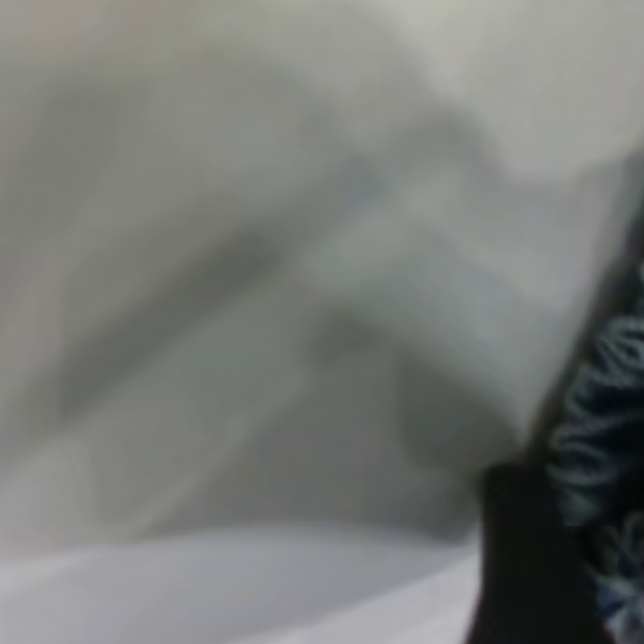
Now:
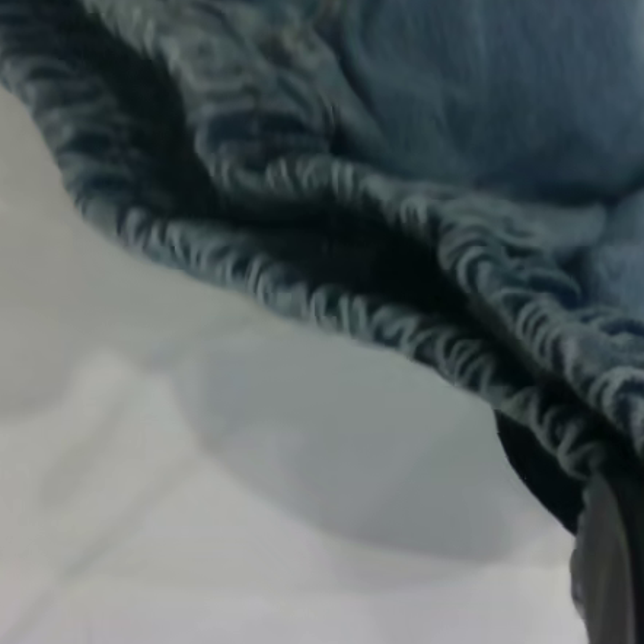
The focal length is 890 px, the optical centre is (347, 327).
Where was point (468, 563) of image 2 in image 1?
out of view
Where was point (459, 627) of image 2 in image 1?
out of view
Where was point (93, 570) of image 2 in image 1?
out of view
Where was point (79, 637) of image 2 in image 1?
out of view
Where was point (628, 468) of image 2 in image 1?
on the gripper
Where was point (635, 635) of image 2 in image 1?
on the gripper
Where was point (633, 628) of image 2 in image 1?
on the gripper
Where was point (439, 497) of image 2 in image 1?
out of view
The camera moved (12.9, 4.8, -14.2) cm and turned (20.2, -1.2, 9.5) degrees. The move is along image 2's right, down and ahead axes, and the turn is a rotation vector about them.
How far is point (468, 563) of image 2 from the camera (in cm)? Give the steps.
Match in image 1: out of view, so can't triangulate
Depth ≈ 35.8 cm
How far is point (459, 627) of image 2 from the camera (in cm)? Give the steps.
Match in image 1: out of view, so can't triangulate
Depth ≈ 36.5 cm
